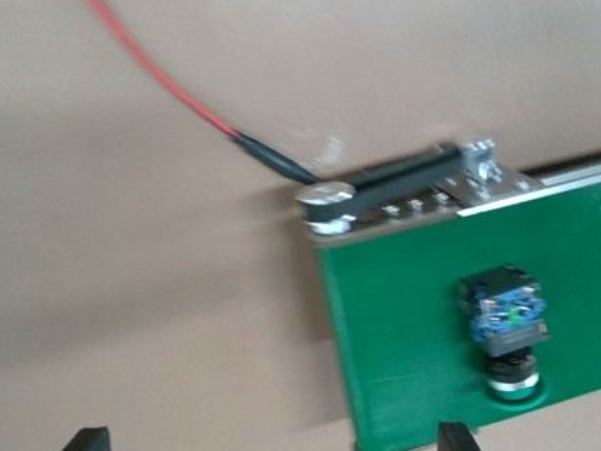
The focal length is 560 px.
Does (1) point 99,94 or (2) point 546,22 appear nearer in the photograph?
(1) point 99,94

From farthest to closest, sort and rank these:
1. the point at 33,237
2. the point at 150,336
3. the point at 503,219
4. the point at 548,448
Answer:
the point at 548,448 > the point at 150,336 > the point at 33,237 > the point at 503,219

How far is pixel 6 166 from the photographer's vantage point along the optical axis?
12.38 inches

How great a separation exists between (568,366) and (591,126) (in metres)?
0.16

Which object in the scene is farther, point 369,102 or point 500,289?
point 369,102

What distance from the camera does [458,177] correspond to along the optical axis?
33.2 centimetres

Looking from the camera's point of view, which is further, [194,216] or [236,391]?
[236,391]

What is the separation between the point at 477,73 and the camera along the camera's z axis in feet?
1.14

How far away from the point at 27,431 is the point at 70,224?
0.496 feet

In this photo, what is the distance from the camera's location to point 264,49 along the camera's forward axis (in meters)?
0.32

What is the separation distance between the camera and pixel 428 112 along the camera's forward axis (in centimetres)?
35.1

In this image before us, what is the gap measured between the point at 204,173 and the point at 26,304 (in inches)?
5.40

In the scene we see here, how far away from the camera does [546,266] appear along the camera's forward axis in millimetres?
322

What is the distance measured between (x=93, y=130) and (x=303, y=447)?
27.3 cm

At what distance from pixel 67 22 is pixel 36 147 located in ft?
0.23

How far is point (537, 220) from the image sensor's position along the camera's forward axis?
31.1 centimetres

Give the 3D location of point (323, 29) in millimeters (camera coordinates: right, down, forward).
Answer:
(13, -114, 322)

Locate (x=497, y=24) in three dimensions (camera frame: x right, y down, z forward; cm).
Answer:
(12.2, -12.5, 34.0)

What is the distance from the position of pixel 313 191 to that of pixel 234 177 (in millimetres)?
64

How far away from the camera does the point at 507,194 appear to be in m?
0.31

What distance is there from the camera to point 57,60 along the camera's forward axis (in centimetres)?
30.2

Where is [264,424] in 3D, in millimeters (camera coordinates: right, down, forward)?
(-26, 146, 406)

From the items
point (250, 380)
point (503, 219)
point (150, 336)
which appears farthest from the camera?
point (250, 380)
